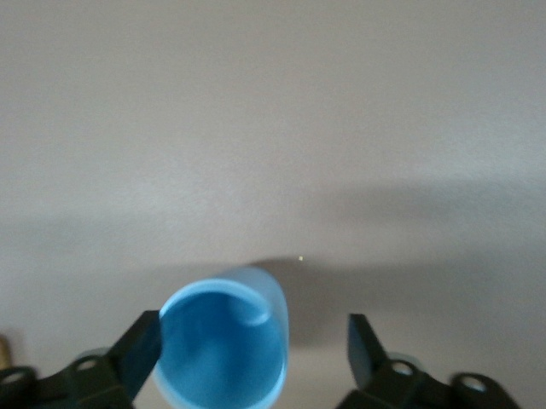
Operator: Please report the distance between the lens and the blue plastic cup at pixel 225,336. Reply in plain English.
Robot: The blue plastic cup at pixel 225,336 lies at roughly 26 cm from the camera.
